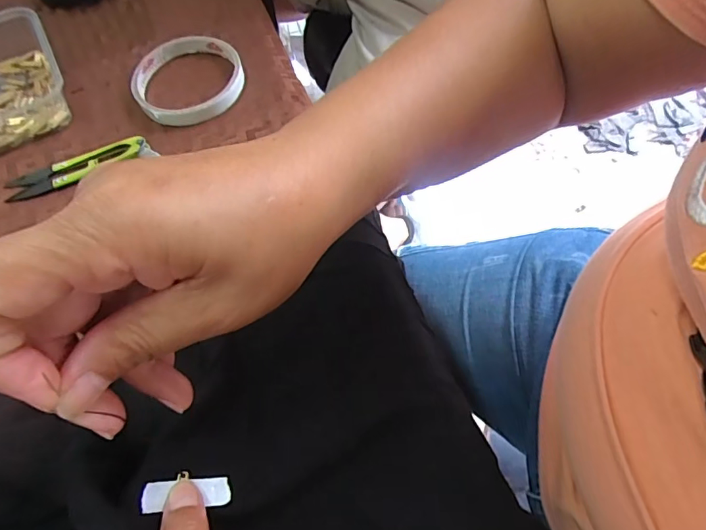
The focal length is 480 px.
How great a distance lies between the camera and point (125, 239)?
0.13m

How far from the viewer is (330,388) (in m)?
0.26

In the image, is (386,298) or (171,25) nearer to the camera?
(386,298)

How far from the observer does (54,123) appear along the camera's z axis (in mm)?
358

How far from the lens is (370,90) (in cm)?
19.3

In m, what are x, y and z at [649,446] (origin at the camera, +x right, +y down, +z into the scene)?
(0.132, 0.081, 0.211)

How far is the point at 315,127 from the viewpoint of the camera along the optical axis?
179mm

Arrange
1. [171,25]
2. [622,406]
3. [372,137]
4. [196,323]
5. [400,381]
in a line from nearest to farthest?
[196,323], [372,137], [622,406], [400,381], [171,25]

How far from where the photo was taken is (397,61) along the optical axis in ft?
0.68

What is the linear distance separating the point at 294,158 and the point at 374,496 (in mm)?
168

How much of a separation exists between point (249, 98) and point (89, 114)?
122mm

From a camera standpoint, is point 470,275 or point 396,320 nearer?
point 396,320

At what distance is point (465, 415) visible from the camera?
253 mm

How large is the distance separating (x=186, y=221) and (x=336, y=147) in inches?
2.56

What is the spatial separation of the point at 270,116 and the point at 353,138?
198 millimetres

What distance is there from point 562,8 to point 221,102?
23.5 centimetres

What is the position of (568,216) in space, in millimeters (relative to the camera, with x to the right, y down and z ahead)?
(522, -117, 1152)

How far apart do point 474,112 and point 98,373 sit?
7.34 inches

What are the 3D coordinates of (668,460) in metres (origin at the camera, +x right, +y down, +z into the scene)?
(0.136, 0.084, 0.204)

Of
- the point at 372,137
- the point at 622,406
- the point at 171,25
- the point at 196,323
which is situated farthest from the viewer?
the point at 171,25

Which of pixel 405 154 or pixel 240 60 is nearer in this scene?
pixel 405 154

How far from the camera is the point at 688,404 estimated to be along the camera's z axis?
20.6 cm

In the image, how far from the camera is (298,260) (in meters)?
0.16
